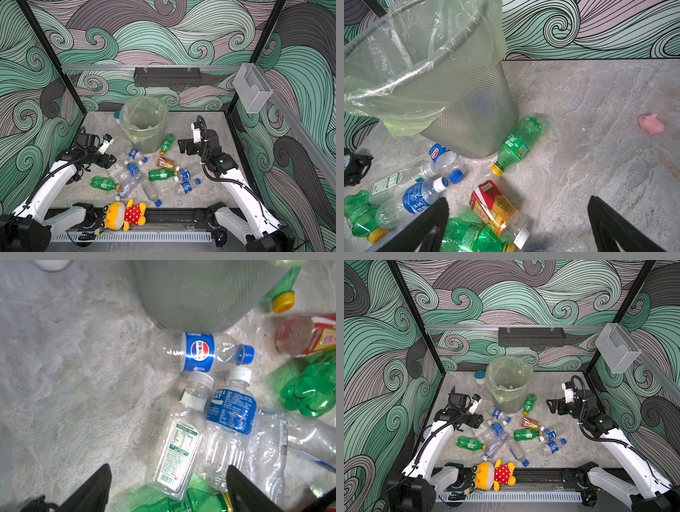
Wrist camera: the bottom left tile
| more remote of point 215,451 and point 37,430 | point 37,430 |
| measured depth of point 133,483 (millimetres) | 228 |
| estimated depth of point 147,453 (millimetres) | 235 |
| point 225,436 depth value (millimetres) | 186 |
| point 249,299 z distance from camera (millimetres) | 169 |
